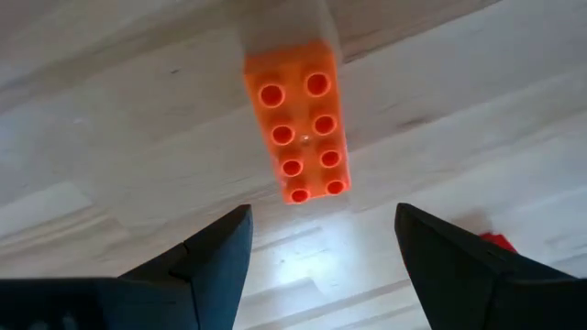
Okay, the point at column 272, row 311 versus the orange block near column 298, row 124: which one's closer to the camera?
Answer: orange block near column 298, row 124
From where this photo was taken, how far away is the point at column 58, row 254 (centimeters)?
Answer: 16.8
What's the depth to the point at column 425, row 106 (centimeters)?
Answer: 14.0
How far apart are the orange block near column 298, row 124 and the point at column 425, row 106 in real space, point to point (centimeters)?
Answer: 6.7
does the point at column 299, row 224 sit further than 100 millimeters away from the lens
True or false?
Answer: true
